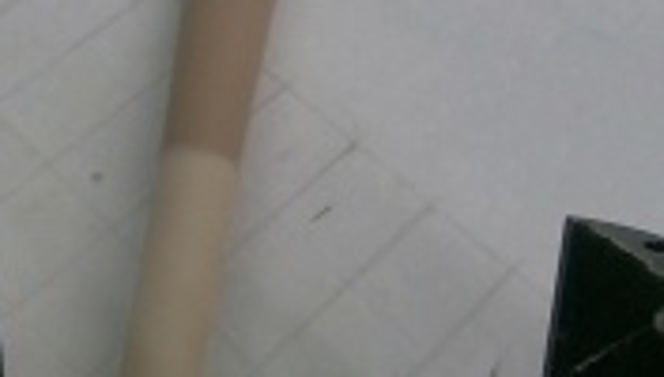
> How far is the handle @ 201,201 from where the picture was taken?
15.6 centimetres
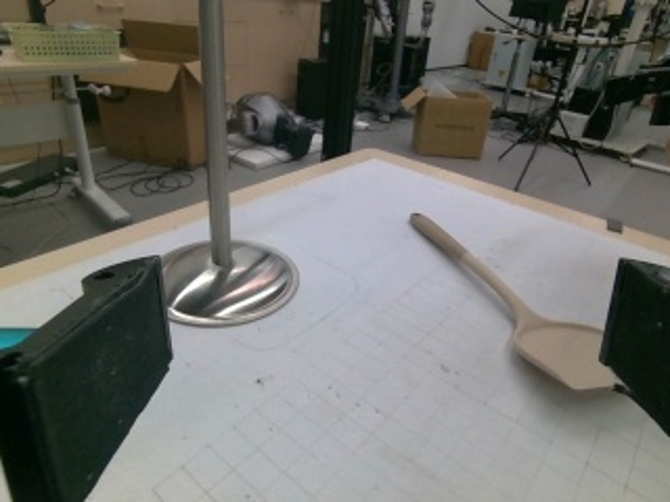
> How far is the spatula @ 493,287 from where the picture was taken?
46.2 centimetres
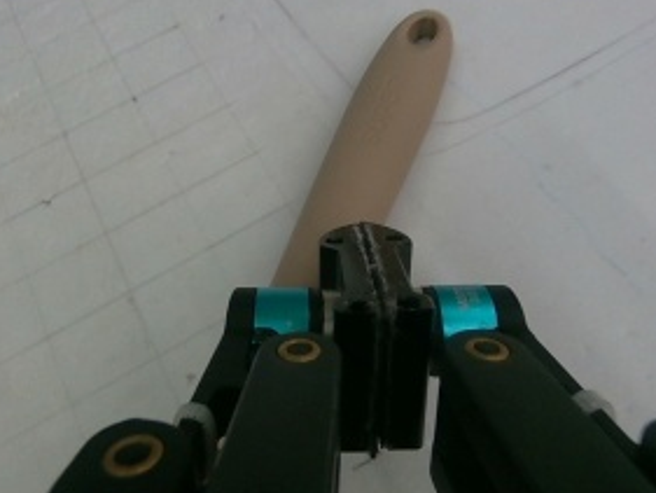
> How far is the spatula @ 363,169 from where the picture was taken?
12.2 centimetres
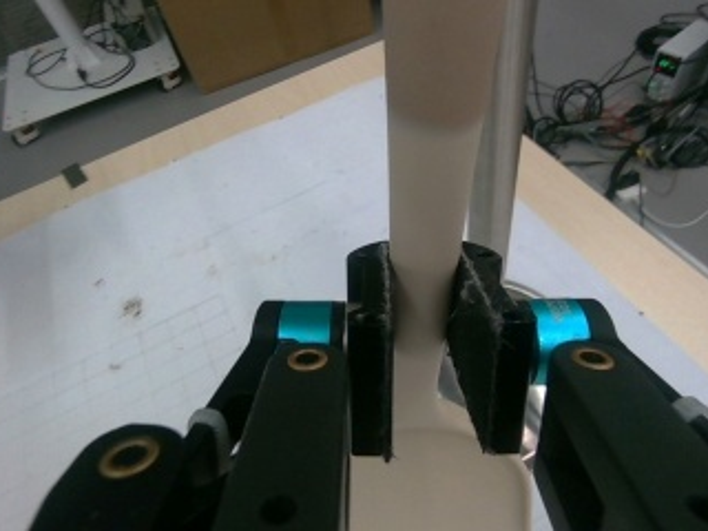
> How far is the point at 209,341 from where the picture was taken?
38.1 centimetres
